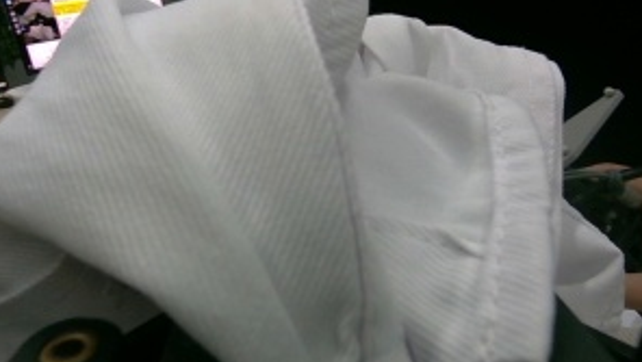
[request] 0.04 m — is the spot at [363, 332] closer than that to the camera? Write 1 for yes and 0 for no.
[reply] 0
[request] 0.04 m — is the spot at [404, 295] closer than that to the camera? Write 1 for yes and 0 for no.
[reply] 0
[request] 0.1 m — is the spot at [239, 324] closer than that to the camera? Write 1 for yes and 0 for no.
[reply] 1
